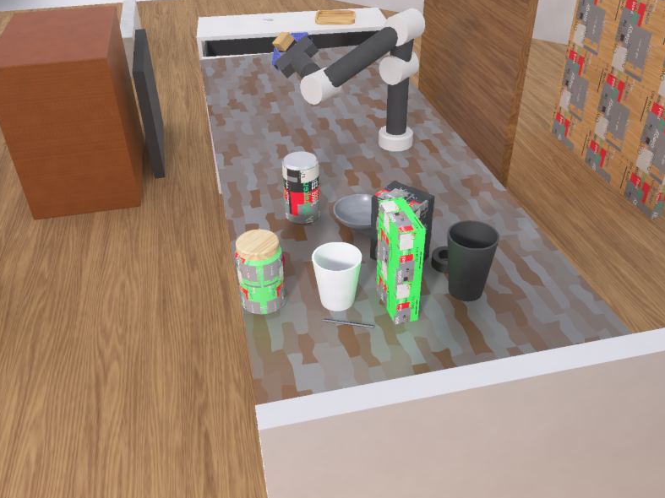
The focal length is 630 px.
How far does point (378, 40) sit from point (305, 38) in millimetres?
229

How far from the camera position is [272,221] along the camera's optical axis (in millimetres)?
1185

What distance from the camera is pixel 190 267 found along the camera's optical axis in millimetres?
2165

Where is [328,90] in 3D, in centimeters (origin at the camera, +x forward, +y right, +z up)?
(125.8, -0.8, 31.7)

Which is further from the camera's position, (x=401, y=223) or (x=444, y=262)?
(x=444, y=262)

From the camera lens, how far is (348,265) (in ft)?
3.248

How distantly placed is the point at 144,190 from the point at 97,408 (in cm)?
113.5

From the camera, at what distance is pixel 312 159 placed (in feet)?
3.692

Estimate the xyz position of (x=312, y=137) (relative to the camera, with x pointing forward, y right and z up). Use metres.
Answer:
(1.466, -0.047, 0.261)

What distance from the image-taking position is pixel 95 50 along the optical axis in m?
2.189

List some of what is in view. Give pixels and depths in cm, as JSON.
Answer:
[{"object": "cup", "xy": [470, 261], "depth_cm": 93.5}, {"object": "block", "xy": [283, 40], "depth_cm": 147.9}, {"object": "jar", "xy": [260, 271], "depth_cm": 91.9}, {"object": "bowl", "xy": [354, 211], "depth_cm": 119.9}]

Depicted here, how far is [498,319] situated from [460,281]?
81 mm

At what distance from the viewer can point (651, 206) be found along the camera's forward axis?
7.682 ft

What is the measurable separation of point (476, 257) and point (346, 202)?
34.4cm

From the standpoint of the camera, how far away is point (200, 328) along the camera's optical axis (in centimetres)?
192.1

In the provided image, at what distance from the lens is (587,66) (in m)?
2.597

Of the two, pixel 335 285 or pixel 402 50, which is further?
pixel 402 50

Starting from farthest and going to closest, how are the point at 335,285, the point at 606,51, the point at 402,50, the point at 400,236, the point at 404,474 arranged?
the point at 606,51, the point at 402,50, the point at 335,285, the point at 400,236, the point at 404,474
